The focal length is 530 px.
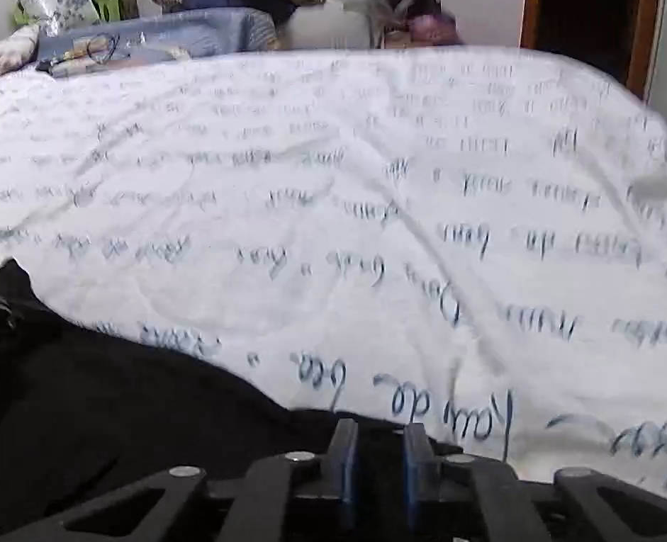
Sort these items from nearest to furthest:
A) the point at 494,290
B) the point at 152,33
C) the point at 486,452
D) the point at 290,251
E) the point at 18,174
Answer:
the point at 486,452 → the point at 494,290 → the point at 290,251 → the point at 18,174 → the point at 152,33

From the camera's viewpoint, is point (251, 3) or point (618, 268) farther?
point (251, 3)

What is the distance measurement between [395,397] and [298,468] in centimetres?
10.3

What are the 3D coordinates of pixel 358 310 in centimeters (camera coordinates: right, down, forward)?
(1.1, 1.7, 23.4)

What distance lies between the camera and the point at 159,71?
737 millimetres

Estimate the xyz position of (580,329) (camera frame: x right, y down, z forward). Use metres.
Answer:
(0.103, 0.024, 0.203)

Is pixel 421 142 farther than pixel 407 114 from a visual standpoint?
No

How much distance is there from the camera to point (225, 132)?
0.47 meters

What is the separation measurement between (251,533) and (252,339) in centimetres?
16.3

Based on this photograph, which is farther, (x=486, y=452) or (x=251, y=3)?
(x=251, y=3)

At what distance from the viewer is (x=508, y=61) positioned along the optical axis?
0.62 m

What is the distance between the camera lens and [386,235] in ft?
0.93

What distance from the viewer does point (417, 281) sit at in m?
0.24

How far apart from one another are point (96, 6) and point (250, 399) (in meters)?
3.05

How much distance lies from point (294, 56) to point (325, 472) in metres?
0.74

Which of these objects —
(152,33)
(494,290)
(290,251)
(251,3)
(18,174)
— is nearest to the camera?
(494,290)

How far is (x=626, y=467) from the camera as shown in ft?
0.48

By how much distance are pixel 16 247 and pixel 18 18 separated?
277.0cm

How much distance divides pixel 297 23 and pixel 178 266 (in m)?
2.06

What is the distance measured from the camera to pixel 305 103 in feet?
1.70

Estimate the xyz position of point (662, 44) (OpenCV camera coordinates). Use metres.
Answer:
(0.927, -0.686, 1.219)

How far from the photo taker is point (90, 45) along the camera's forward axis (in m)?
1.34

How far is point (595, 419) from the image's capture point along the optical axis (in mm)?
159
